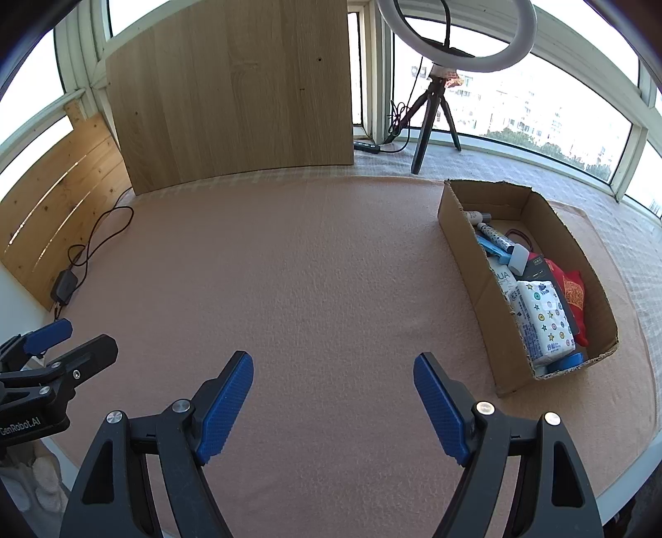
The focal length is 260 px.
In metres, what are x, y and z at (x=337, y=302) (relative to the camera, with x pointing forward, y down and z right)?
(0.270, 0.015, 0.006)

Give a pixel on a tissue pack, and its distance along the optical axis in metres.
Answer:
[544,321], 0.159 metres

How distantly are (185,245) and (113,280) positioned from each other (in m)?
0.160

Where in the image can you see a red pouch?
(573, 296)

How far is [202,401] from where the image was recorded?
0.231 ft

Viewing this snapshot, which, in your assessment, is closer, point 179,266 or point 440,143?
point 179,266

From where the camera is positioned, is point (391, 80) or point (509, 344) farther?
point (391, 80)

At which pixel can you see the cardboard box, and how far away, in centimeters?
(468,248), 24.9 centimeters

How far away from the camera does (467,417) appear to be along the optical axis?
0.064 meters

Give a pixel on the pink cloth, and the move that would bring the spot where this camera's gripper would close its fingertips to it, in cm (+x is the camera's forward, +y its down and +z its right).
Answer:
[310,269], offset (16.9, -5.7, -2.6)

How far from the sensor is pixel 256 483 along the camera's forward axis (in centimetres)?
16.7

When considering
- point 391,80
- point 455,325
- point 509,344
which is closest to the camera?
point 509,344

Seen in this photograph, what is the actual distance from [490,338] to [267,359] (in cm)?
22.0

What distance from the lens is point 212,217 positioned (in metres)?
0.379

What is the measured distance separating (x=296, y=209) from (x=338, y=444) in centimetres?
31.3

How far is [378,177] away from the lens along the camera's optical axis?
0.398 m

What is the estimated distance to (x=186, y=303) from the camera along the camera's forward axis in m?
0.283

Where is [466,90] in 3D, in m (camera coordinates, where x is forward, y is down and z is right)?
(0.404, -0.463, 0.317)

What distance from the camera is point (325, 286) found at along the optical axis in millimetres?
282

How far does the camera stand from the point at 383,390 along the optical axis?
213 mm

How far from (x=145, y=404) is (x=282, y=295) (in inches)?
8.29
